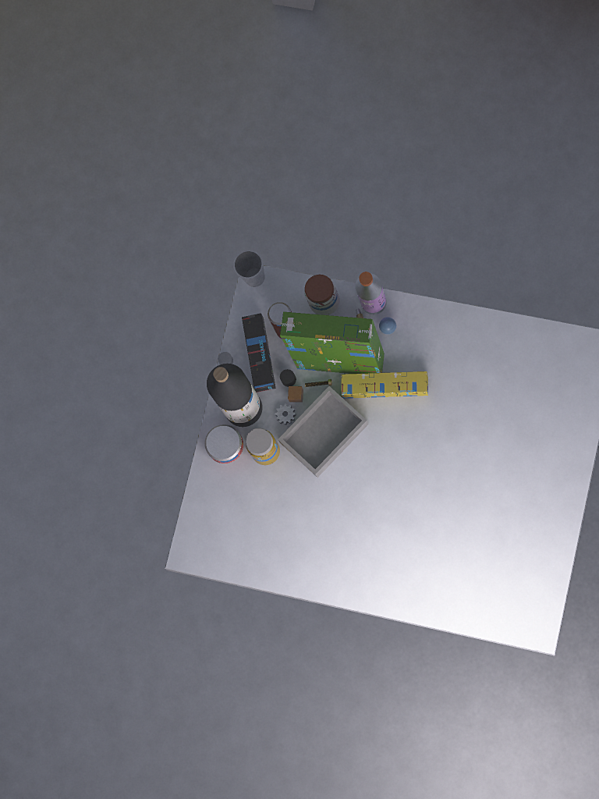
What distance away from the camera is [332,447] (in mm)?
4451

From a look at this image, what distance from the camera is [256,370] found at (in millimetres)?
4482

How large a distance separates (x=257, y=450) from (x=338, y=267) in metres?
1.29

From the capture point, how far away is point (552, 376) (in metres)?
4.43

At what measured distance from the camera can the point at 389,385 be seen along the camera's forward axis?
4.43 metres

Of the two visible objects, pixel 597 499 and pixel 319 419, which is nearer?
pixel 319 419

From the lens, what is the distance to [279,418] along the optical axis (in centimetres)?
447.2

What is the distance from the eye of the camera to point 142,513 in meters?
5.44

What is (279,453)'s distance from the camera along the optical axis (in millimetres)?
4460

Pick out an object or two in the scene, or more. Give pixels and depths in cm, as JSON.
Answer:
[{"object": "jar", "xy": [321, 295], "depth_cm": 443.4}, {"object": "box", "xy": [332, 343], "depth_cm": 425.0}]

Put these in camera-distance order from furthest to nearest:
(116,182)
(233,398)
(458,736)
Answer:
(116,182) → (458,736) → (233,398)

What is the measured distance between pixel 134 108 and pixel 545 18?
1.22 m

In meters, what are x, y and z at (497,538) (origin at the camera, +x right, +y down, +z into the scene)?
(0.439, 0.308, 4.354)

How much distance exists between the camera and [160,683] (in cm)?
532.1

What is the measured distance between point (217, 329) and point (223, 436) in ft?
3.69

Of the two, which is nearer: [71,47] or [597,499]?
[597,499]

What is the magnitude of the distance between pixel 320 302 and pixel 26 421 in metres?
1.41

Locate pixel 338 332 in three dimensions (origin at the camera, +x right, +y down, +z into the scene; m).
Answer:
(0.084, -0.145, 4.223)
